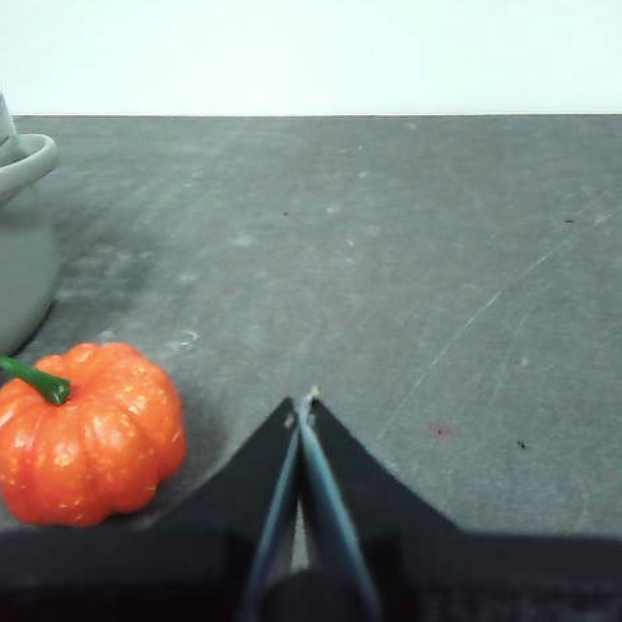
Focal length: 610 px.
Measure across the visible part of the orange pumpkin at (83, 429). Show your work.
Actual span: about 7.6 cm
Edges: (69, 350), (100, 520)
Span in the image = sqrt((100 - 69)^2 + (520 - 350)^2) = 173 px
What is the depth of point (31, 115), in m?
0.825
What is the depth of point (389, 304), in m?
0.391
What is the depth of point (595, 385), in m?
0.316
